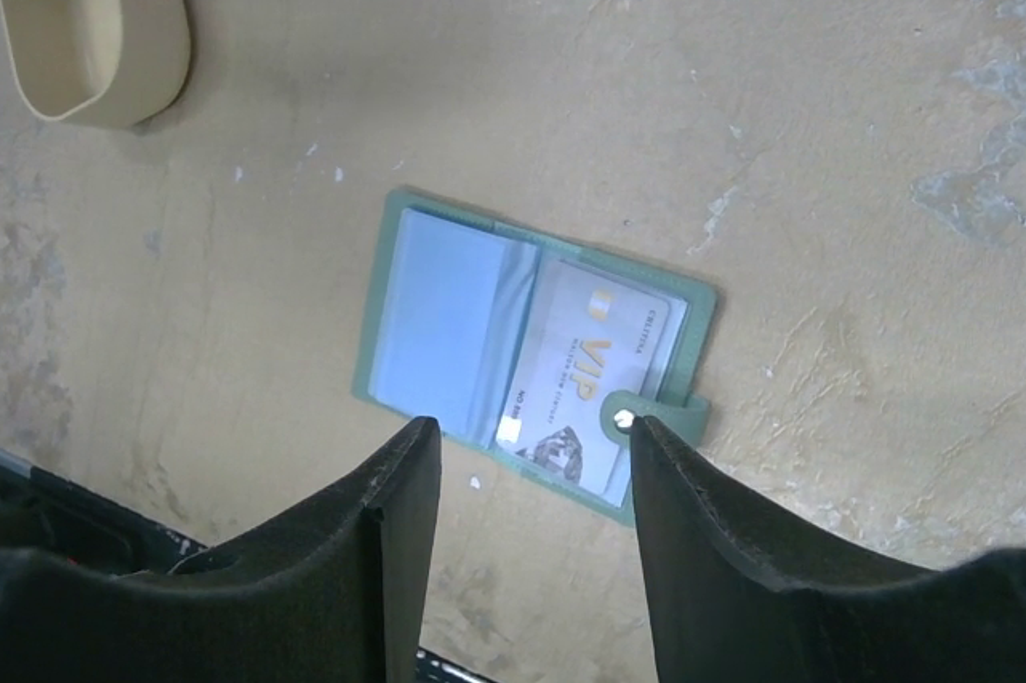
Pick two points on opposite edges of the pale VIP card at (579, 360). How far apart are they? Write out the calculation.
Real size: about 8.7 cm
Opposite edges: (542, 467), (609, 279)
Size in the image = sqrt((609 - 542)^2 + (467 - 279)^2) = 200 px
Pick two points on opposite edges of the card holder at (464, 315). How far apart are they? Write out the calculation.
Real size: about 10.2 cm
Opposite edges: (500, 460), (568, 241)
Size in the image = sqrt((568 - 500)^2 + (460 - 241)^2) = 229 px
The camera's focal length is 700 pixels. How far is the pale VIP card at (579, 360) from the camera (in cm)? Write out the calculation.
Distance from the camera = focal length * real size / size in the image = 700 * 8.7 / 200 = 30.4 cm
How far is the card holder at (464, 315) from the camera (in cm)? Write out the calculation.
Distance from the camera = focal length * real size / size in the image = 700 * 10.2 / 229 = 31.2 cm
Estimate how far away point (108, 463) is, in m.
0.463
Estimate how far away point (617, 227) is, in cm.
28.0
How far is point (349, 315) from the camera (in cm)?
35.0
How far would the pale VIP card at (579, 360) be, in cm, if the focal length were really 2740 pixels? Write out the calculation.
Distance from the camera = focal length * real size / size in the image = 2740 * 8.7 / 200 = 119.2 cm
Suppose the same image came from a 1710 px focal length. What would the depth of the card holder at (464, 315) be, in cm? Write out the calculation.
Distance from the camera = focal length * real size / size in the image = 1710 * 10.2 / 229 = 76.2 cm
